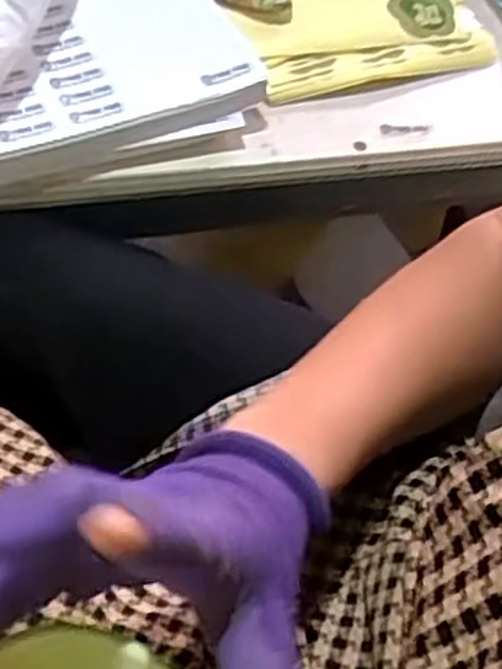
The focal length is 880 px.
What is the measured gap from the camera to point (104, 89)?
1.937ft

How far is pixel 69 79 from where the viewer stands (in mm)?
597

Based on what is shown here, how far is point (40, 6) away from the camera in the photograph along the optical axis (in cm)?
59.2

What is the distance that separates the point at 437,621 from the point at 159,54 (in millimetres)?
436

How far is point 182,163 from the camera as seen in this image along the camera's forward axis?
0.606 metres

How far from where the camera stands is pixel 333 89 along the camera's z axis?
64.9 cm

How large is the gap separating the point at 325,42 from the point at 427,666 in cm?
47.4

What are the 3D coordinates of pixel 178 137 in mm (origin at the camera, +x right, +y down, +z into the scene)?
(-50, -135, 599)

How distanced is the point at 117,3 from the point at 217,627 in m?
0.494

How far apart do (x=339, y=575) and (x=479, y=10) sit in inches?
18.37

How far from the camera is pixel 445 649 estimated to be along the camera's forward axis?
32.0 cm

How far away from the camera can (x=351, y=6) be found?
2.221 ft

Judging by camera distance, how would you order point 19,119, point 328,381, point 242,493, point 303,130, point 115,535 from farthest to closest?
point 303,130 → point 19,119 → point 328,381 → point 242,493 → point 115,535

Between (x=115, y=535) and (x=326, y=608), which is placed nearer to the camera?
(x=115, y=535)

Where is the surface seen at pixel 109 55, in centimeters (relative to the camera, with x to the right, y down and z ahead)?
(-9.8, -19.3, 60.5)

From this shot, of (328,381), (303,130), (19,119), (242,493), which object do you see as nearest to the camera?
(242,493)

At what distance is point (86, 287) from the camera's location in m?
0.571

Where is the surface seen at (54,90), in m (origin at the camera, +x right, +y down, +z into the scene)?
(-0.133, -0.165, 0.590)

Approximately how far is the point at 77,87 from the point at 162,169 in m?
0.079

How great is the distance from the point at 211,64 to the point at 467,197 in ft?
0.713

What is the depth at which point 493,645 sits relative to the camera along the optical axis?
12.01 inches

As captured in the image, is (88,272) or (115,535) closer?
(115,535)

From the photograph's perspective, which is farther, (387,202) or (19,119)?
(387,202)
